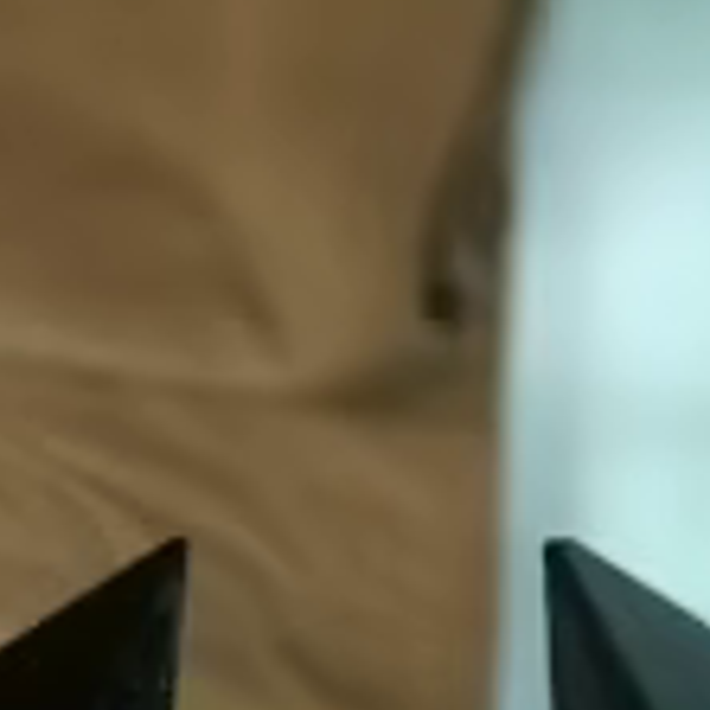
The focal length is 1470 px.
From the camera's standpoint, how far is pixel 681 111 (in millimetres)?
173

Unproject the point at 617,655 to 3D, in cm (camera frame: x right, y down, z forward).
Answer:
(2.9, 3.3, 16.2)

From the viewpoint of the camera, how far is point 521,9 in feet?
0.568

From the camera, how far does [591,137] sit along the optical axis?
0.588 ft

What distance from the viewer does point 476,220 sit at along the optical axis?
19.2 cm

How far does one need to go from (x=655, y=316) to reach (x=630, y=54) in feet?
0.119

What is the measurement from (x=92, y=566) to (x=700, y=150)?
0.460ft

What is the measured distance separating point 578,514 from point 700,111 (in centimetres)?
6.7

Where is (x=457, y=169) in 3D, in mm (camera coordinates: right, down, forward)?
(13, -24, 189)

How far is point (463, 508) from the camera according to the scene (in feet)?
0.730

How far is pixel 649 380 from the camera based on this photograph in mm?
196

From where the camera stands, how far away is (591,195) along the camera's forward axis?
0.602 ft

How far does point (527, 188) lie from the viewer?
186 mm

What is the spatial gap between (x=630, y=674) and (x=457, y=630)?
83 mm

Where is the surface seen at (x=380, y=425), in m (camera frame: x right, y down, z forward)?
(0.004, 0.011, 0.220)

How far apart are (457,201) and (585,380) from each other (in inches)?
1.22

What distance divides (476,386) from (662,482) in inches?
1.14

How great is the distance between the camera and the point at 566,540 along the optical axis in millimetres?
205
